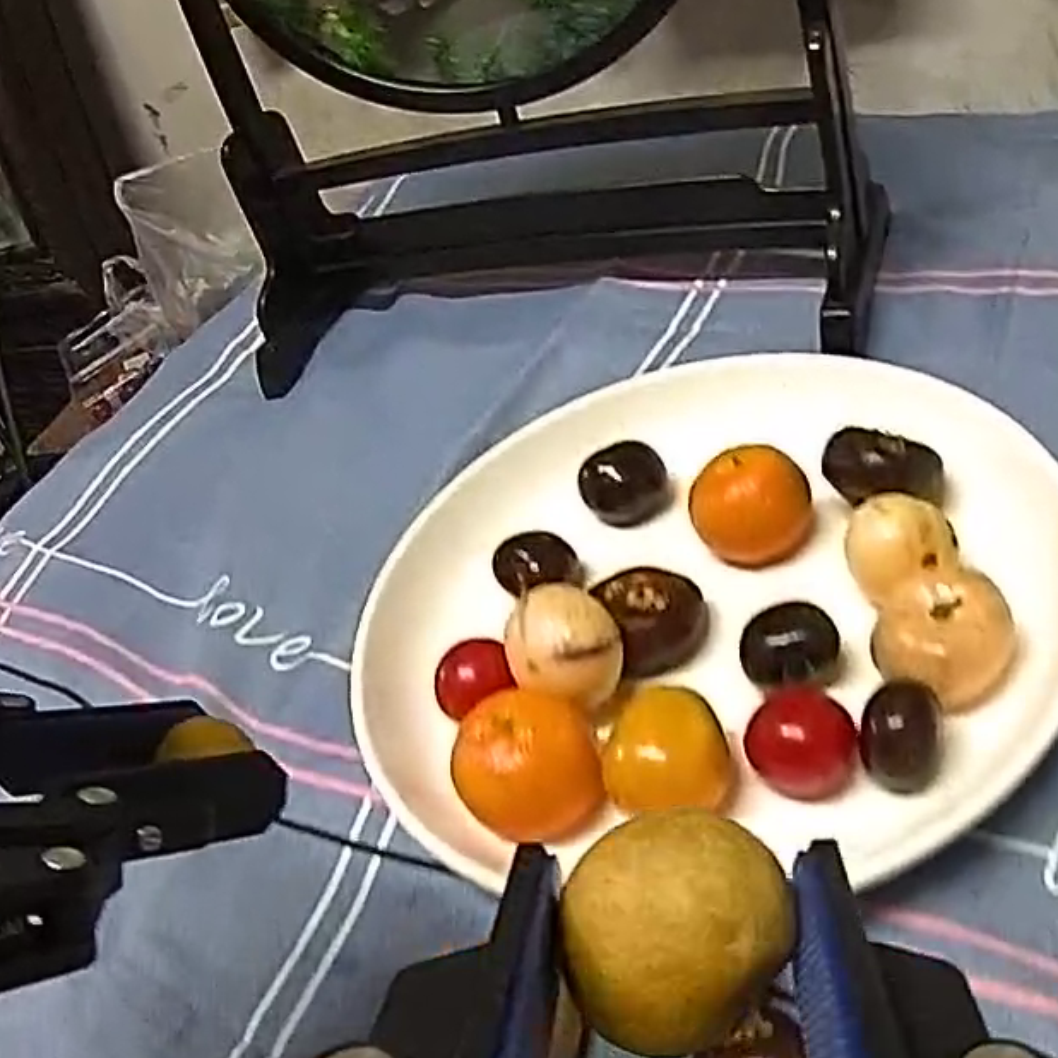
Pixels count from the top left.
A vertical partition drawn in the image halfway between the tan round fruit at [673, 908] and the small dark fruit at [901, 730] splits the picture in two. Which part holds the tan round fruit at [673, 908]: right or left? Left.
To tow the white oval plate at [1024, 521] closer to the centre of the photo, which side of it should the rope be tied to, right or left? Left.
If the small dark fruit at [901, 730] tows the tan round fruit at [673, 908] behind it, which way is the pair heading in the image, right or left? Right.
